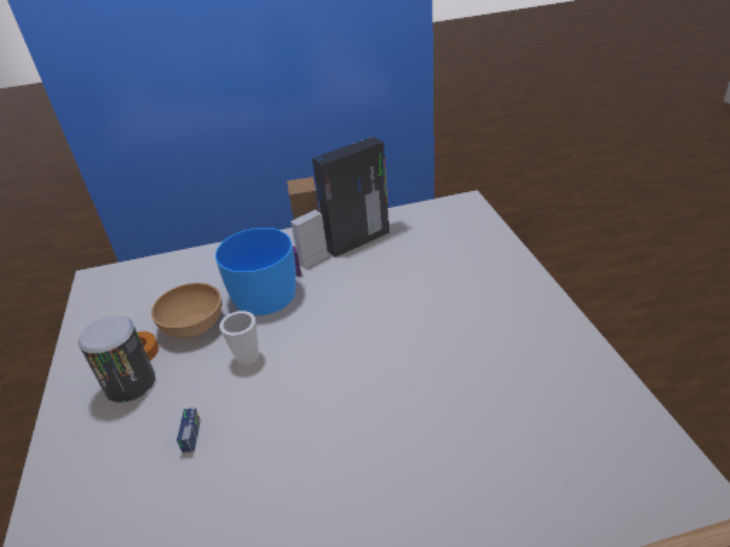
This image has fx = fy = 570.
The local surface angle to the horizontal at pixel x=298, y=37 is 90 degrees.
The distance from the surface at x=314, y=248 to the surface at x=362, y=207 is 0.117 m.
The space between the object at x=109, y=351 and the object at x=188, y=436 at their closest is 0.092 m.
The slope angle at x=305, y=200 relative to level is 89 degrees.
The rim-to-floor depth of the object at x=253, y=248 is 0.091 m.
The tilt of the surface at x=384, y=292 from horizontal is 0 degrees.
